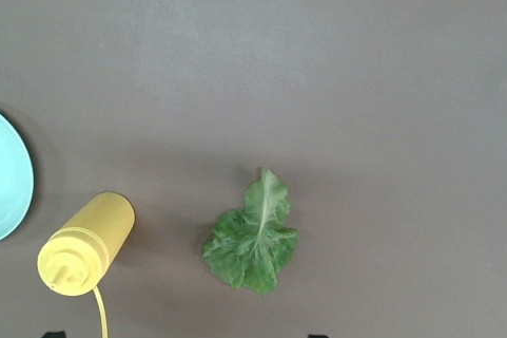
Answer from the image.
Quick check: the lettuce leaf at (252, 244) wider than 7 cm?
yes
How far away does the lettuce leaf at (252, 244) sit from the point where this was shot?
53.8 cm
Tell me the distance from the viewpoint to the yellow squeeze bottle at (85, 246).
37.6 cm
